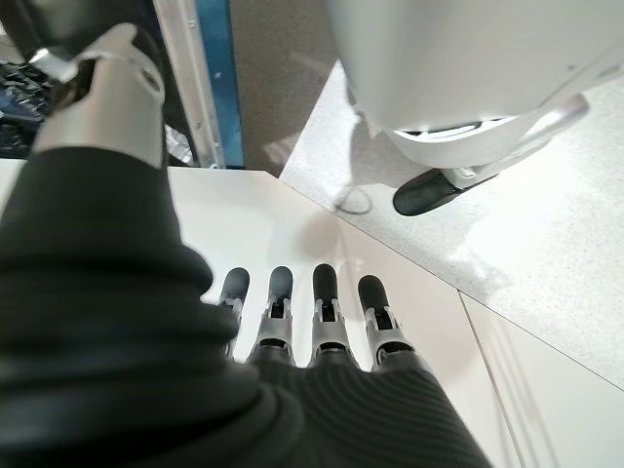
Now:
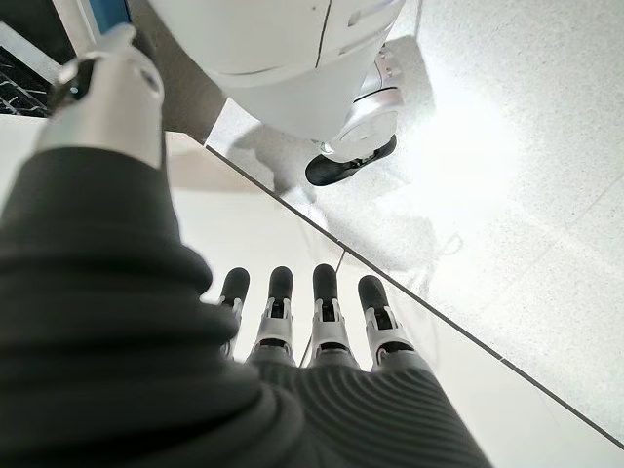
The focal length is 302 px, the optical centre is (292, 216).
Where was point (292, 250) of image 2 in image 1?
[414, 296]
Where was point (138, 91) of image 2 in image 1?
on the gripper
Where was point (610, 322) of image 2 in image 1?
out of view
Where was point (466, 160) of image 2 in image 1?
[595, 176]
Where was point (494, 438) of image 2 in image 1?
out of view
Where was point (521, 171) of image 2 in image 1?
out of view
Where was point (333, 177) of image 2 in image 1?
[428, 206]
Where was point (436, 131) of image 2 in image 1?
[552, 145]
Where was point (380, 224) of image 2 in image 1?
[489, 257]
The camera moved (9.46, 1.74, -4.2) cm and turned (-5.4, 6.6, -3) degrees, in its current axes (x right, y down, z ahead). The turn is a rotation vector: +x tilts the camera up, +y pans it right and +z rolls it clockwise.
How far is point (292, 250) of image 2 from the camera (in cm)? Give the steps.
In image 1: (414, 296)
Lens distortion: small
With the camera's turn undone = (414, 296) rotated by (5.4, -6.6, 3) degrees = (370, 269)
Parallax in x = 370 − 292 = 78 px
Pixels from centre = 370 − 292 = 78 px
Depth = (focal length × move right − pixels from centre × move ahead) / parallax = (302 × 9.46 − 78 × (-4.2)) / 78 = (2856.92 − (-327.6)) / 78 = 3184.52 / 78 = 40.8 cm
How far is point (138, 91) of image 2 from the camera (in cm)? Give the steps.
In image 1: it moves with the camera, so can't triangulate
Depth ≈ 7.4 cm
